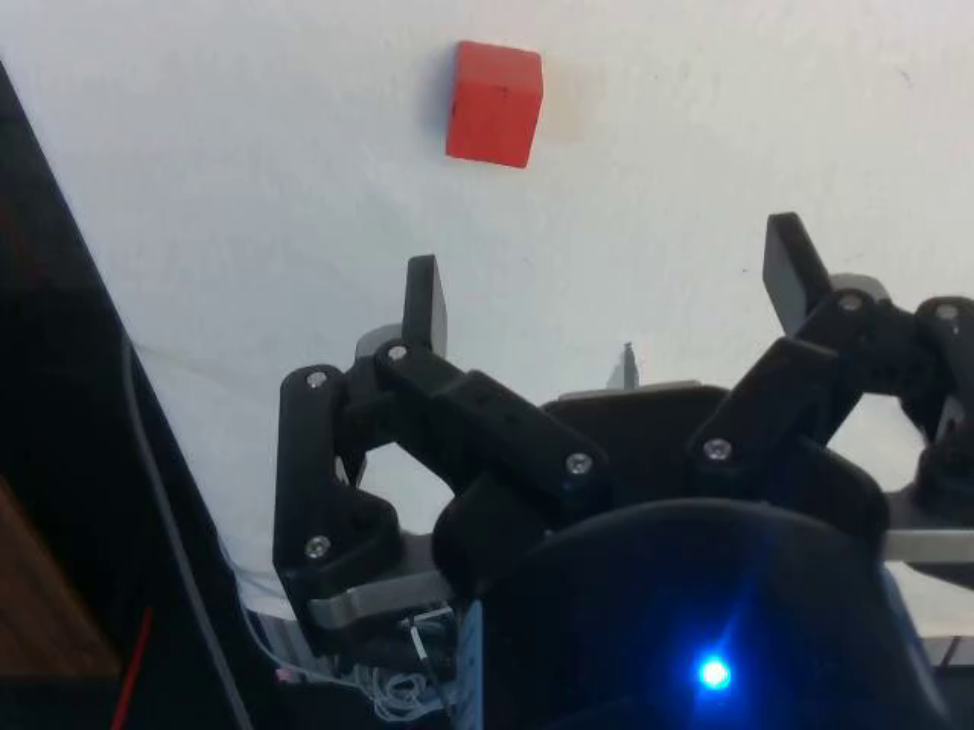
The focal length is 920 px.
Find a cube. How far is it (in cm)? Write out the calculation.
Position in the image: (495, 102)
Opposite edges: (484, 161), (502, 45)
Apparent size = √((502 − 484)² + (161 − 45)²) = 117 px
True size ≈ 6.7 cm
Depth = focal length × true size / apparent size = 920 × 6.7 / 117 = 52.7 cm
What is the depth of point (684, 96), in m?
0.569
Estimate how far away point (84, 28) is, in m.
0.545
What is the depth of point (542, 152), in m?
0.596
